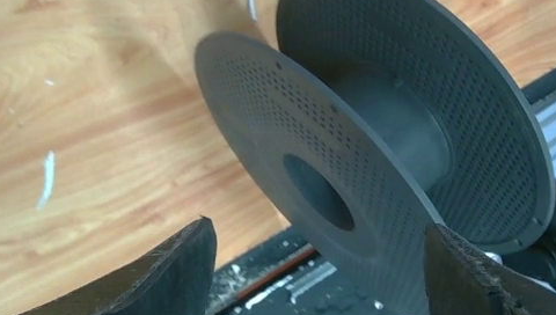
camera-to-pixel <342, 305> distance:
16.9 inches
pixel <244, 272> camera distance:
15.1 inches
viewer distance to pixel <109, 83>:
12.0 inches
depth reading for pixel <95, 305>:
3.4 inches
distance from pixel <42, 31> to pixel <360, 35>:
6.8 inches
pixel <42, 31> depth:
11.2 inches
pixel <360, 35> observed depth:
9.9 inches
